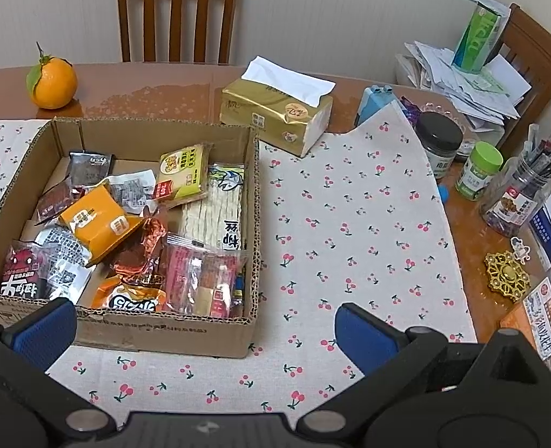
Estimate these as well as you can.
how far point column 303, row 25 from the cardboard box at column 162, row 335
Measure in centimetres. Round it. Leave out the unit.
121

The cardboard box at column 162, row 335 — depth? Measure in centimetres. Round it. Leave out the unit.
30

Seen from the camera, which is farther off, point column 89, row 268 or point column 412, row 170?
point column 412, row 170

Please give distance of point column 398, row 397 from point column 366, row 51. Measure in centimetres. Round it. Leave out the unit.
144

